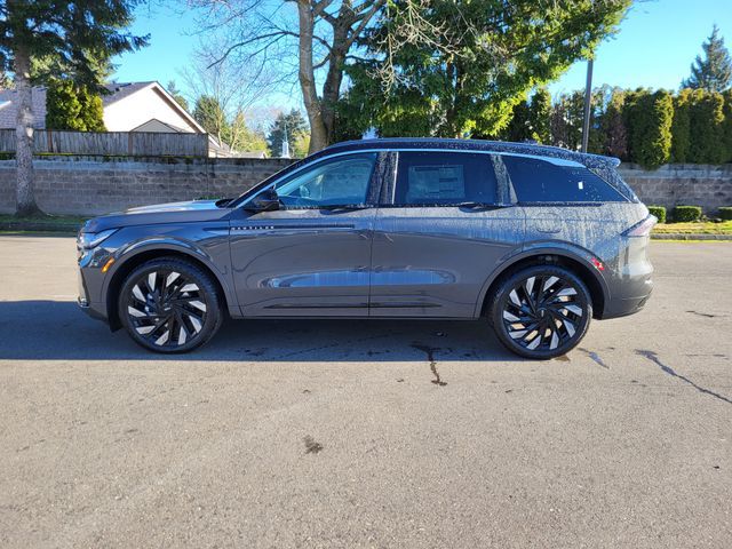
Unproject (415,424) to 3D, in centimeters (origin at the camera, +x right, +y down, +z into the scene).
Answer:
(33, 100, 348)

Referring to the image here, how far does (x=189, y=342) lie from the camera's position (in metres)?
4.68

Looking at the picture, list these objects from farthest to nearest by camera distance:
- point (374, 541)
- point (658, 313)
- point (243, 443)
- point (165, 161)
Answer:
point (165, 161)
point (658, 313)
point (243, 443)
point (374, 541)

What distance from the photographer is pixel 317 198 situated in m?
4.60

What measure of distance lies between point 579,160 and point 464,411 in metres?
2.55

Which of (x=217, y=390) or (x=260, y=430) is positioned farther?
(x=217, y=390)

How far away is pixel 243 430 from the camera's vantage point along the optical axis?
11.0ft

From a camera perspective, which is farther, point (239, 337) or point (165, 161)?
point (165, 161)

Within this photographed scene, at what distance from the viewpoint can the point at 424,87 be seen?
44.1 feet

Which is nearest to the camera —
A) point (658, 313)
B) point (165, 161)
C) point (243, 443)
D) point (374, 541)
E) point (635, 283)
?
point (374, 541)

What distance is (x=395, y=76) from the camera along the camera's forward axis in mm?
13305

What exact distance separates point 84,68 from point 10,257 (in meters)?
9.94

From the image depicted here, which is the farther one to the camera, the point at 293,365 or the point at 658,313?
the point at 658,313

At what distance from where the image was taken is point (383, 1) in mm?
13727

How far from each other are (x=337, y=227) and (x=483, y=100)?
1118cm

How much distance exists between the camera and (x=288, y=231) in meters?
4.50

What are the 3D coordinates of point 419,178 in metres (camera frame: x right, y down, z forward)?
(0.47, -0.84, 4.63)

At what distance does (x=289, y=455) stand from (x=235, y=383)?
3.90 ft

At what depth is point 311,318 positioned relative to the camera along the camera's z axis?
472 cm

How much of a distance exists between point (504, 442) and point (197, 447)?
6.19ft

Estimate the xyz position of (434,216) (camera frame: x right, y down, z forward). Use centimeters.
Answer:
(59, -50, 453)

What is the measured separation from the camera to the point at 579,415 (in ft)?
12.0

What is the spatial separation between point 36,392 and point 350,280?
2.54 metres
